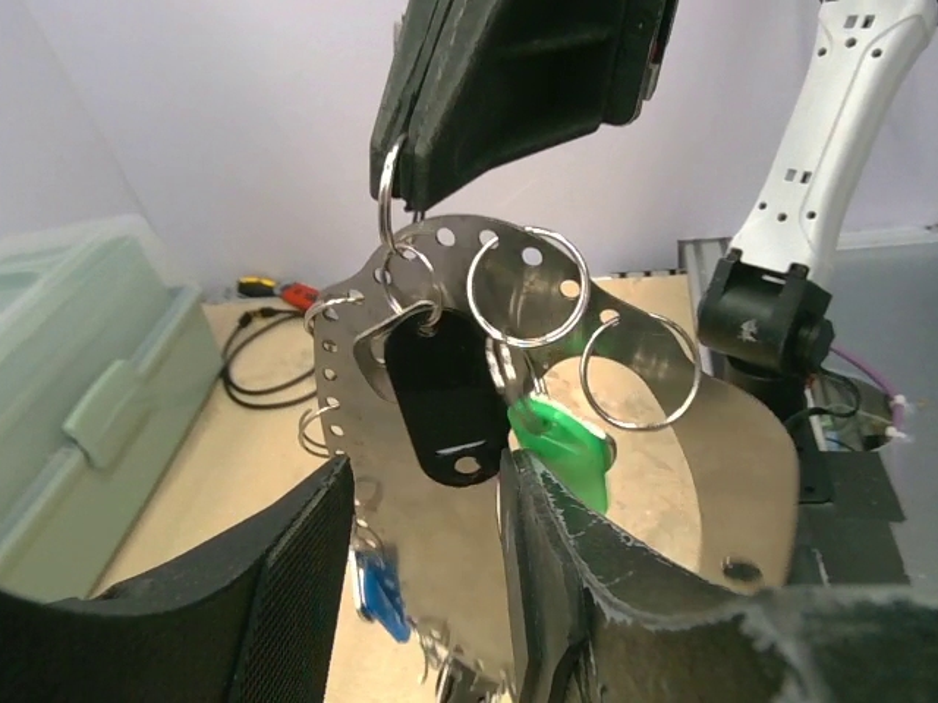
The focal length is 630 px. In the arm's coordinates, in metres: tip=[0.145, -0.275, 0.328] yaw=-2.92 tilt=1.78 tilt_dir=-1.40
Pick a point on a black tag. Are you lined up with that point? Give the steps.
Black tag: pixel (452, 406)
Spot straight below the gripper: (434, 460)
Gap right in the picture: about 0.008 m
Gap up in the picture: about 0.001 m
Picture right, in the arm's axes = (cos(yaw), sin(yaw)) = (cos(-2.92), sin(-2.92)) = (-0.976, -0.220)
Picture up, in the arm's axes = (-sin(yaw), cos(yaw)) = (0.220, -0.976)
Move = gap right * picture right + gap up * picture up = 0.008 * (-0.976, -0.220) + 0.001 * (0.220, -0.976) = (-0.008, -0.003) m
Target = tip + move = (0.145, -0.275) + (-0.008, -0.003) = (0.137, -0.278) m
Distance to move = sqrt((-0.008)^2 + (-0.003)^2) = 0.009 m
Lined up (within 0.02 m)? 0.009 < 0.02, so yes
